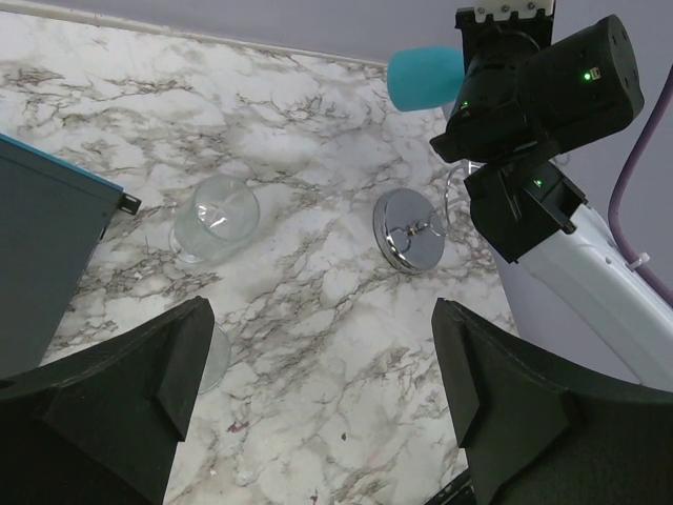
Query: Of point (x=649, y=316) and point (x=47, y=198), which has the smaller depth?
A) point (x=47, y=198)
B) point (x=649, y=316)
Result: B)
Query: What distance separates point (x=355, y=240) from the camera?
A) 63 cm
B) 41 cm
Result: A)
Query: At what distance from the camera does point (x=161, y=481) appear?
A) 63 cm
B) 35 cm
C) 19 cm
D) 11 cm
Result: D)
